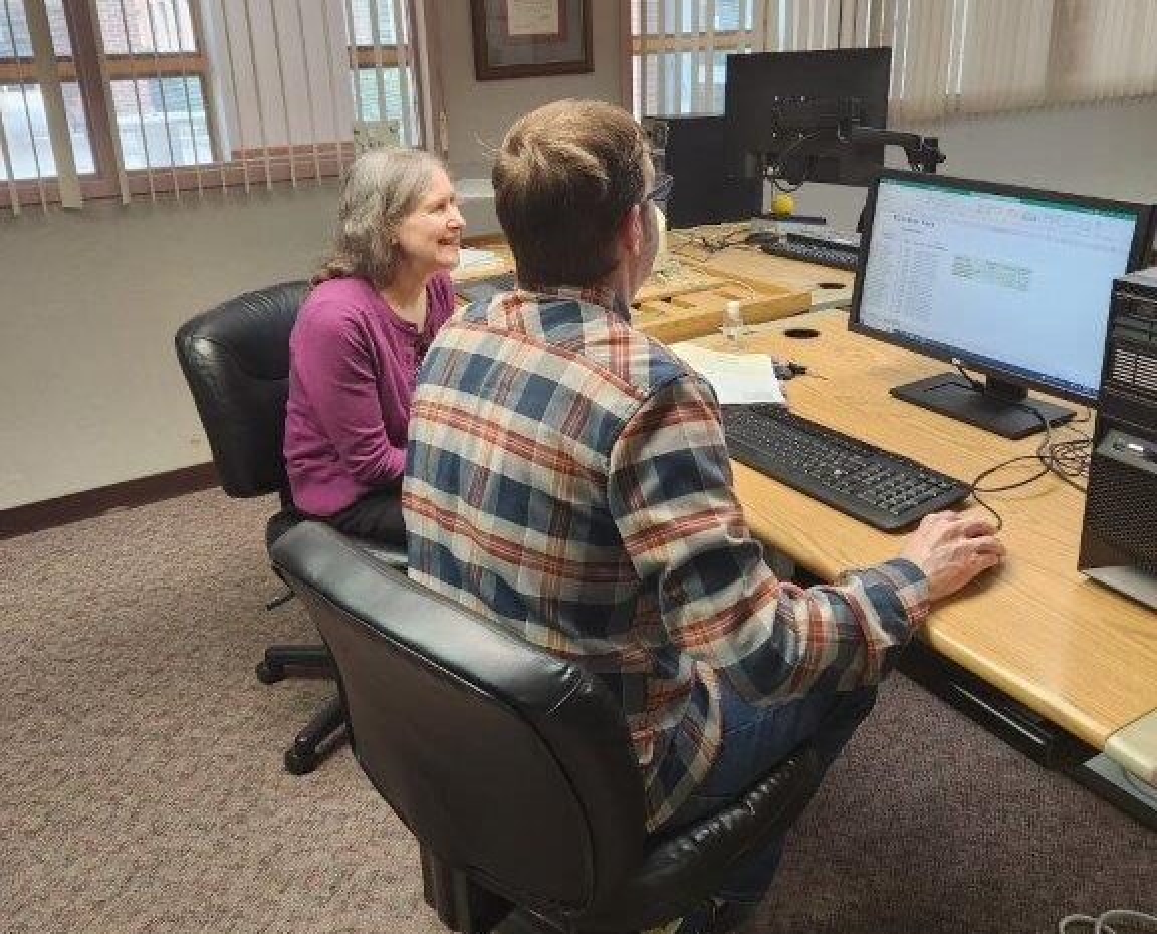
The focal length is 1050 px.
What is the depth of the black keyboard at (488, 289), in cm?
258.6
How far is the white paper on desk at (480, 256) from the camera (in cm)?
291.8
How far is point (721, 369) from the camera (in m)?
1.99
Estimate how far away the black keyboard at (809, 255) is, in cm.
298.0
